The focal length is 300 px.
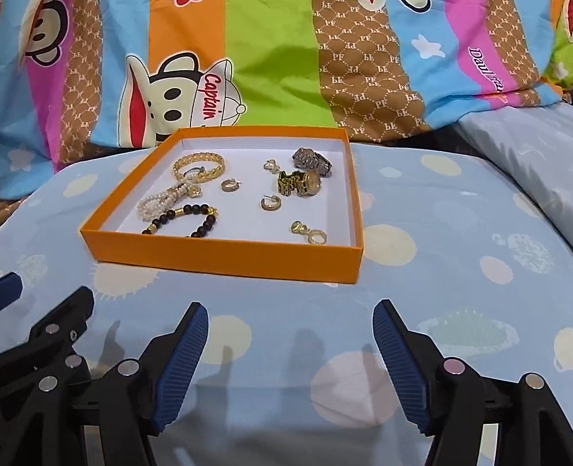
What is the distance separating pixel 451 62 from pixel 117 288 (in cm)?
58.3

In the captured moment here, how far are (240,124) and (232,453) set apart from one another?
0.416 m

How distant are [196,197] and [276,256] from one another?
0.133 m

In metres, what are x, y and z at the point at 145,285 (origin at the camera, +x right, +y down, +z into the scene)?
(-0.099, 0.037, 0.191)

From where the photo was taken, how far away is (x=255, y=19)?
0.397m

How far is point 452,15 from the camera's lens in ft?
1.347

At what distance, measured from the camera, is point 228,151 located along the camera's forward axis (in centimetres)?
35.0

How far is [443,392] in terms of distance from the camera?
0.065 m

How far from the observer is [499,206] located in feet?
0.809

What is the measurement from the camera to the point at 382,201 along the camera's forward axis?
25.8 cm

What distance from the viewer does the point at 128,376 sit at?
0.221 feet

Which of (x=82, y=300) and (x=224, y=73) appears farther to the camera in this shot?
(x=224, y=73)

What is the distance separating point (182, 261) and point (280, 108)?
1.081ft

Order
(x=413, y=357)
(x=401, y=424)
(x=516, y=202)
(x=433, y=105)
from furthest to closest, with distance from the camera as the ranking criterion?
(x=433, y=105) → (x=516, y=202) → (x=401, y=424) → (x=413, y=357)

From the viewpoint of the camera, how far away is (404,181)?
28.4 cm

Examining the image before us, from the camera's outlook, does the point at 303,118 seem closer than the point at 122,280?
No

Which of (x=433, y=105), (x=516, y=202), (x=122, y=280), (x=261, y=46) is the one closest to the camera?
(x=122, y=280)

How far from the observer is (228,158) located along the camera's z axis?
1.099 feet

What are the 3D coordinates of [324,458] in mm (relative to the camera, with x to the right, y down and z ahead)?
(17, 102, 107)

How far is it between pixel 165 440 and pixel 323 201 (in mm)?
219

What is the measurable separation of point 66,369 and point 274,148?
1.047 feet

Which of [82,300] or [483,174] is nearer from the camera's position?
[82,300]

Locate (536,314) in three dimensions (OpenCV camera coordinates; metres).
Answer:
(0.174, 0.057, 0.150)
